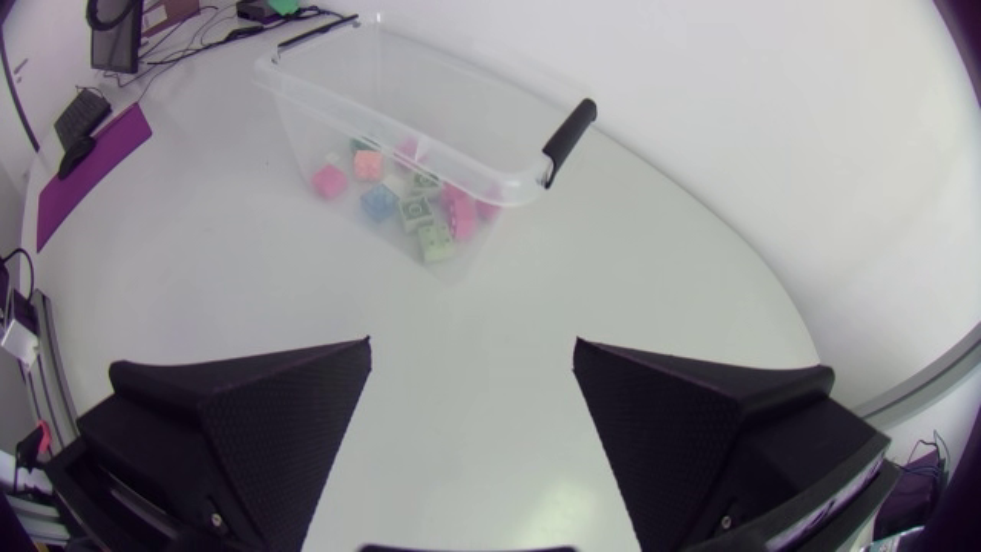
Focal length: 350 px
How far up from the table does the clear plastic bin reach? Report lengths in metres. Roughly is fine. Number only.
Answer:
0.18
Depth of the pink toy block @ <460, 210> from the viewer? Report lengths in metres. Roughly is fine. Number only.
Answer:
0.26
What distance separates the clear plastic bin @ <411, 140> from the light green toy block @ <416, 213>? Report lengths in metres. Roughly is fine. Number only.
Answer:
0.10
